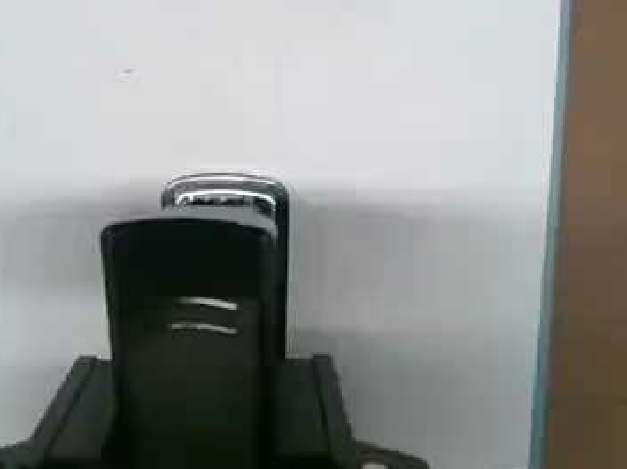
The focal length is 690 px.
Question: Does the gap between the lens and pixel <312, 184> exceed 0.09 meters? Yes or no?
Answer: yes

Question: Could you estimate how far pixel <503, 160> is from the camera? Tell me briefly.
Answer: 0.229 meters from the camera.

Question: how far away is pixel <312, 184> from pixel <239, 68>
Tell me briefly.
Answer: I'd say 0.045 meters.

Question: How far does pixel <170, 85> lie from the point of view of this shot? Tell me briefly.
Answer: Roughly 0.218 meters from the viewpoint.

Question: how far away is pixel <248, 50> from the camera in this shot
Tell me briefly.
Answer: The camera is 0.219 meters from pixel <248, 50>.

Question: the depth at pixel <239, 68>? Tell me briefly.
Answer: It's 0.219 meters away.

